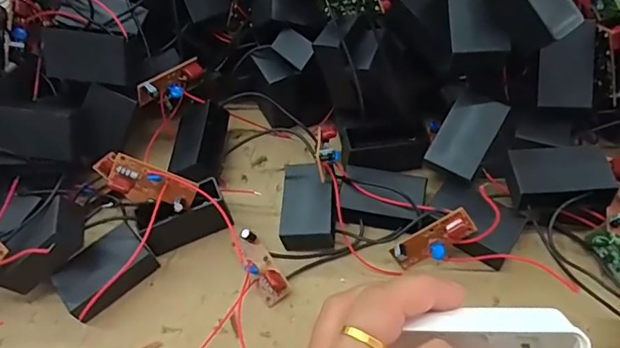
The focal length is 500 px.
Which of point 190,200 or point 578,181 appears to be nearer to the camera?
point 578,181

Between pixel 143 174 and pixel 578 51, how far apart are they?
23.9cm

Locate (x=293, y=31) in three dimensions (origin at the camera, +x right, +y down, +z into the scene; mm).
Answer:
(-10, -83, 293)

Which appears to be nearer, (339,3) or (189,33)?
(339,3)

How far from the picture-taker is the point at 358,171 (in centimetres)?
29.3

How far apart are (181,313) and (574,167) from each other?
217 millimetres

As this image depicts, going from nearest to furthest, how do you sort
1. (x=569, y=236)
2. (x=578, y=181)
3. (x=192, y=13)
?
(x=578, y=181)
(x=569, y=236)
(x=192, y=13)

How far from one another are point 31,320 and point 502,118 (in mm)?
276

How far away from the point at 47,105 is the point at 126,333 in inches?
5.69

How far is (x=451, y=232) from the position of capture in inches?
10.05

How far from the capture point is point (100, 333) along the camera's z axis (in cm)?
26.8

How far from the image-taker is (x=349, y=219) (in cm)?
28.6

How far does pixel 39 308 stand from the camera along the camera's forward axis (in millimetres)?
280

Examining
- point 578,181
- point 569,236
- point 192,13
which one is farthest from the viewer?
point 192,13

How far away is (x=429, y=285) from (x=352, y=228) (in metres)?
0.09

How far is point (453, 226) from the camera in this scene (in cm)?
25.5

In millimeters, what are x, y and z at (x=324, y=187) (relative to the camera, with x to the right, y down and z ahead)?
(8, 8, 285)

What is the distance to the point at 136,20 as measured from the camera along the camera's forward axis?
0.31 m

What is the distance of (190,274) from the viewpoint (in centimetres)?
28.3

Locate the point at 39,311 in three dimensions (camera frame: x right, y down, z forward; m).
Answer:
(-0.147, 0.075, 0.278)

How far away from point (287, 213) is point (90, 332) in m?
0.12

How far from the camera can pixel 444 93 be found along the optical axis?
303 millimetres

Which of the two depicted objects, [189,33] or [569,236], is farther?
[189,33]
